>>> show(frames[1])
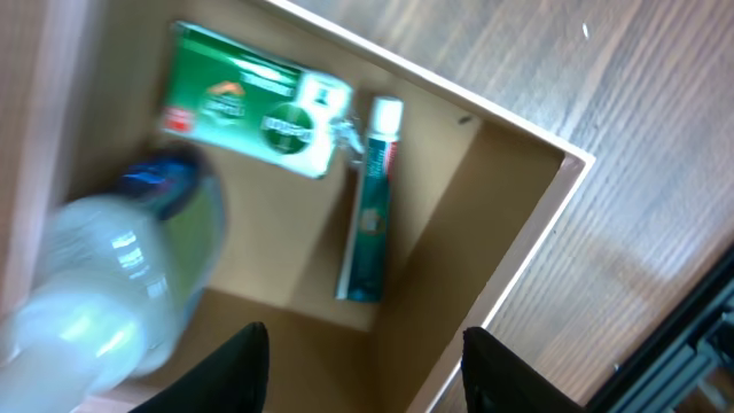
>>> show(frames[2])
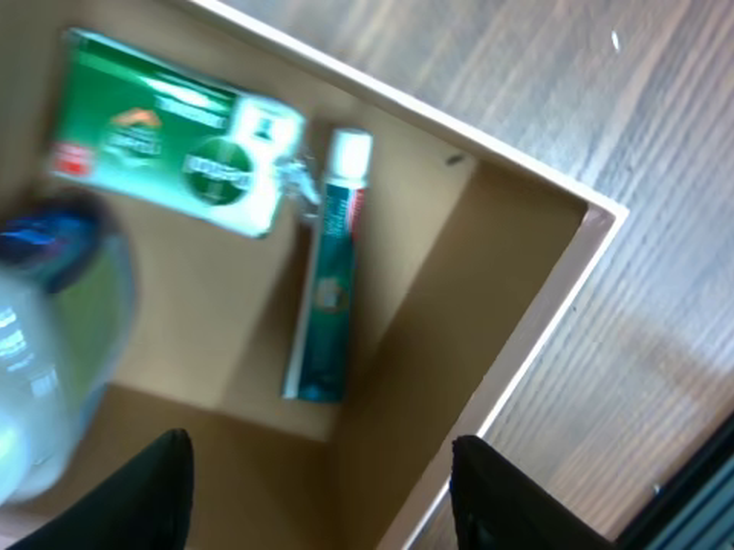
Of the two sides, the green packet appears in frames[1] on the left.
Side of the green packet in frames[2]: left.
